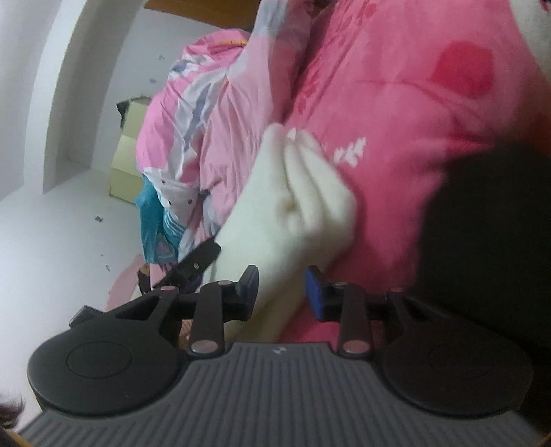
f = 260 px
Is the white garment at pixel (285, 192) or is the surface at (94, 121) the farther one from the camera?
the surface at (94, 121)
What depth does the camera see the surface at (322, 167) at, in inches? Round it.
about 9 inches
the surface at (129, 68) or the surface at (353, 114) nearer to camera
the surface at (353, 114)
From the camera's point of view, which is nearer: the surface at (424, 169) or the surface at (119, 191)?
the surface at (424, 169)
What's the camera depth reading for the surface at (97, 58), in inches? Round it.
about 78 inches
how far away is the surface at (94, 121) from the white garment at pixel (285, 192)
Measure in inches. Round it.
about 130 inches
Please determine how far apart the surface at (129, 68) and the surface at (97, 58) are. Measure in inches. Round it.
about 19 inches
